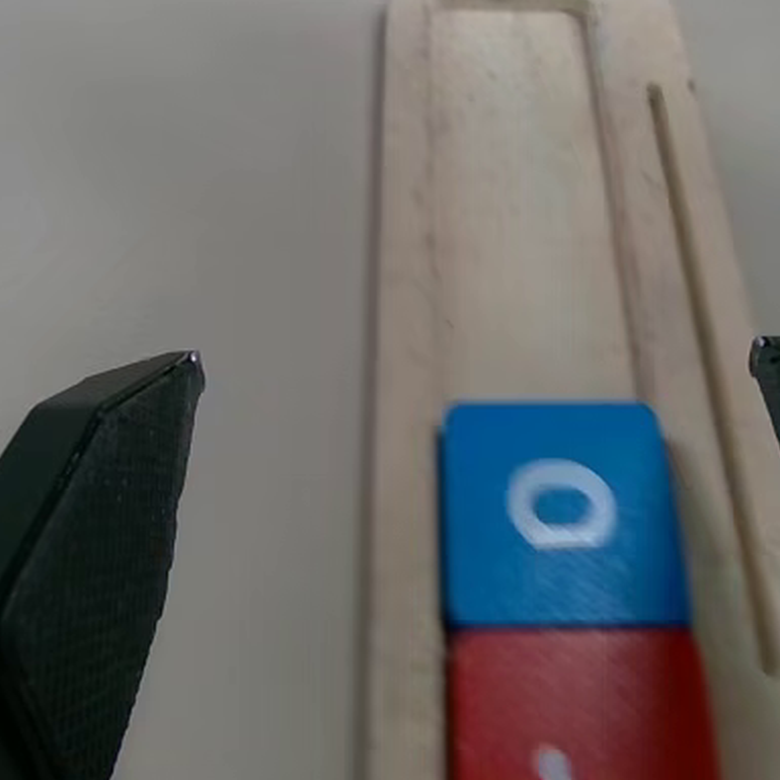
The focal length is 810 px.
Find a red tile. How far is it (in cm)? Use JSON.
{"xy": [582, 718], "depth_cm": 9.5}
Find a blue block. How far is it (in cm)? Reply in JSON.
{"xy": [560, 535], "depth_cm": 10.6}
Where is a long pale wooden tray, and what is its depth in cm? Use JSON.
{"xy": [556, 246], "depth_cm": 13.7}
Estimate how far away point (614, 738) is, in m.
0.094
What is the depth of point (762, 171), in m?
0.145
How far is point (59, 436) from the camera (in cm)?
7.2
